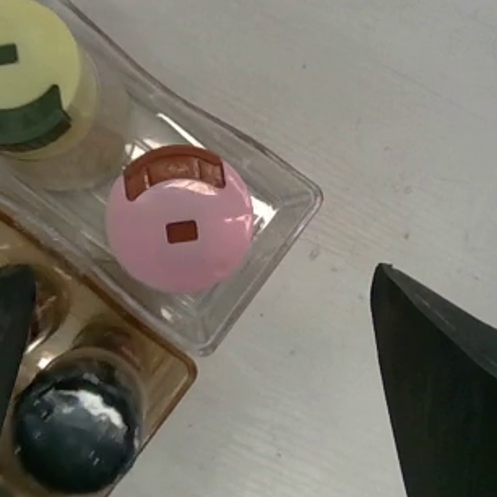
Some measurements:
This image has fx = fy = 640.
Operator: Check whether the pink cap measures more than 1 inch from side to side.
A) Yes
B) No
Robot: A) Yes
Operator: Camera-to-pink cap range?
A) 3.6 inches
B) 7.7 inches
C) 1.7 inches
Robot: B) 7.7 inches
